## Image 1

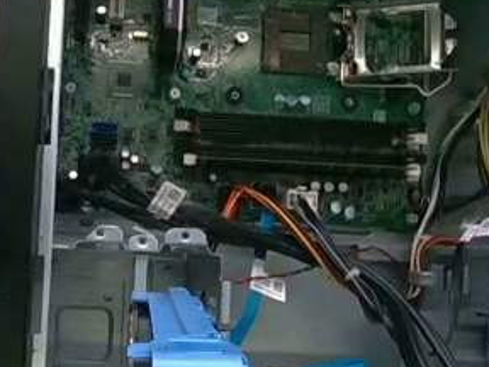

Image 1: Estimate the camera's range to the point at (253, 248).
0.401 meters
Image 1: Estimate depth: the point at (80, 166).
0.406 meters
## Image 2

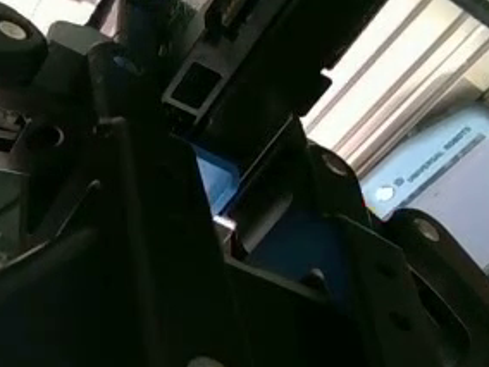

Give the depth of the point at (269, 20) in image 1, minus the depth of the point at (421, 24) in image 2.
-0.203 meters
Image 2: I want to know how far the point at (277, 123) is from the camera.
0.130 meters
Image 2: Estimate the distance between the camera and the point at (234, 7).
0.119 meters
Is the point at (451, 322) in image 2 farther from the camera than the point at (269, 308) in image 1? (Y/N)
N
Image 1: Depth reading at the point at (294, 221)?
0.391 meters
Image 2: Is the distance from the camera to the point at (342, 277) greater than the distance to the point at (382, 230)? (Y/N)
N
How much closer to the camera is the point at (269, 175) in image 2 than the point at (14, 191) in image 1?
0.124 meters
